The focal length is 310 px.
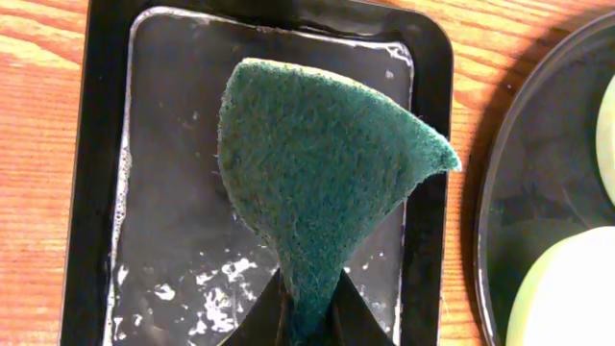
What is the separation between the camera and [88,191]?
0.146 meters

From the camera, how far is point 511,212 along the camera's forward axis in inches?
8.97

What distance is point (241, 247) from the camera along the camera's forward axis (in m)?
0.188

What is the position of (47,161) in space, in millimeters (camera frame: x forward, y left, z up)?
(171, 145, 6)

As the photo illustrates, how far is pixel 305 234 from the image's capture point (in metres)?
0.072

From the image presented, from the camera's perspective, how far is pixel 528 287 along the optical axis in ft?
0.702

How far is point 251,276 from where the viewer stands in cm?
18.8

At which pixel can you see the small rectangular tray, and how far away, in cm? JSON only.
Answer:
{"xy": [435, 213], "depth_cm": 18.4}

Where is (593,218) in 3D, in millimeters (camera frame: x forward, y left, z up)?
(243, -223, -35)

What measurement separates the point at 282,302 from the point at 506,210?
21.7 cm

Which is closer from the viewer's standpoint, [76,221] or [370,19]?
[76,221]

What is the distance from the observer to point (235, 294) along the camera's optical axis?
186 mm

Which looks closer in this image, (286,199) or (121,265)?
(286,199)

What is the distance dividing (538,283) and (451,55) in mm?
165

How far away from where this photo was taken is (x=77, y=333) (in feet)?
0.475

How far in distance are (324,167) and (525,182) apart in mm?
226

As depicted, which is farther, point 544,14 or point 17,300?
point 544,14

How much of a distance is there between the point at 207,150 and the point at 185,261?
66 mm
